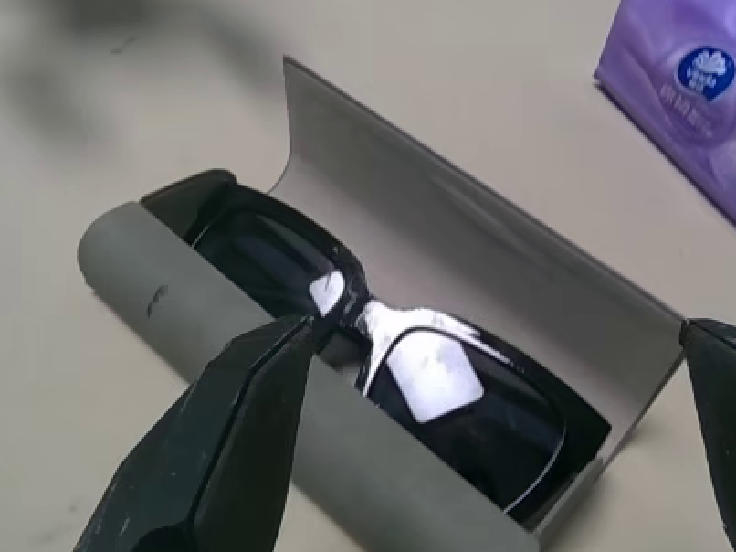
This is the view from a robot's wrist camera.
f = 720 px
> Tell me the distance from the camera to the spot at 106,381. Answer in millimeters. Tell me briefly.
Estimated at 202mm.
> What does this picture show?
A pair of dark glasses lies in an open gray case on a pale surface, with dark gripper fingers in front and part of a purple package in the corner.
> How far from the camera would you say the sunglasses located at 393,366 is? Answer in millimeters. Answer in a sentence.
It's about 194mm away.
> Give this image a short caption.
Dark glasses in an open gray case
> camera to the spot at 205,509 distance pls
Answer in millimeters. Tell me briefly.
Estimated at 81mm.
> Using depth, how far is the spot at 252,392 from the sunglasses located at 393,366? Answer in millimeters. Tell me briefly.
Looks like 99mm.
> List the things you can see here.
Dark glasses, an open gray case, a purple package, a pale surface and dark gripper fingers.
